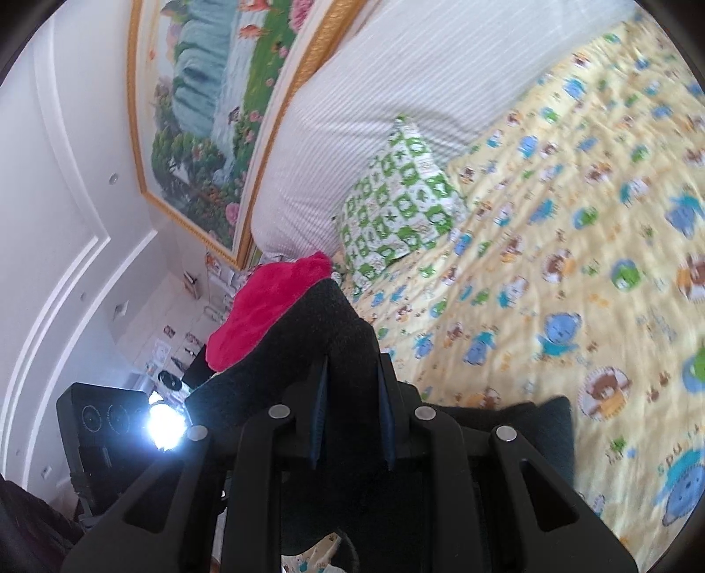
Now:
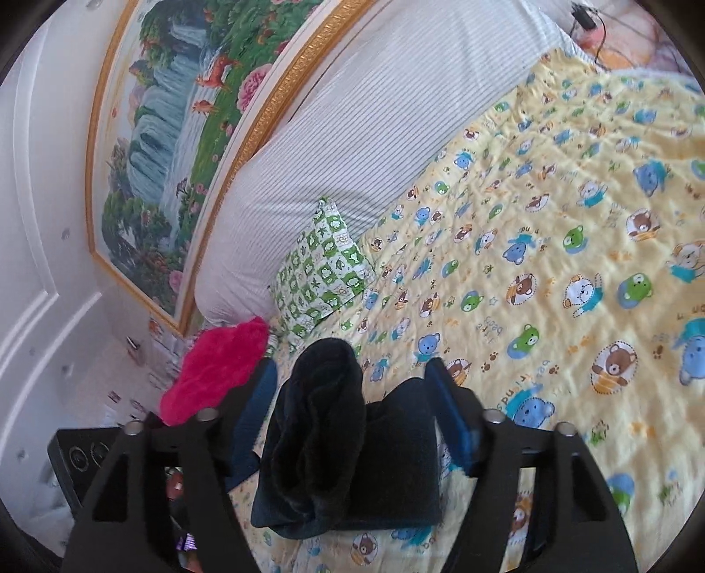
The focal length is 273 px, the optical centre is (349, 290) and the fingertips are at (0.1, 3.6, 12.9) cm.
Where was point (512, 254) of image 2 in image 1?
[677, 219]
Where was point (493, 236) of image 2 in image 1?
[646, 186]
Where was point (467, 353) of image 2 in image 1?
[625, 360]
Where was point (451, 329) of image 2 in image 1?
[598, 312]
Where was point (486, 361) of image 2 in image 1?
[654, 384]
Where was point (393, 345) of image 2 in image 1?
[502, 315]
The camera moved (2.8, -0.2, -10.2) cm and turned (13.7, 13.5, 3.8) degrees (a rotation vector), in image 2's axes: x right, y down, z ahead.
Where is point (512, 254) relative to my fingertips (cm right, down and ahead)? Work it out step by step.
In image 1: (677, 219)
Lens distortion: too large to triangulate
Depth by eye ≈ 22.0 cm
Right of the camera ≈ 15.2 cm
Down from the camera ≈ -3.3 cm
Offset = (right, down, depth) − fingertips = (15.2, -3.3, 22.0) − (0.1, 3.6, 12.9) = (15.1, -6.9, 9.1) cm
Would closing now pinch that exact spot? no
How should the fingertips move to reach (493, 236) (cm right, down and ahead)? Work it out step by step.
In image 1: (646, 186)
Lens distortion: too large to triangulate
Depth by eye ≈ 25.8 cm
Right of the camera ≈ 15.4 cm
Down from the camera ≈ -5.9 cm
Offset = (right, down, depth) − fingertips = (15.4, -5.9, 25.8) − (0.1, 3.6, 12.9) = (15.3, -9.5, 12.9) cm
Would closing now pinch that exact spot? no
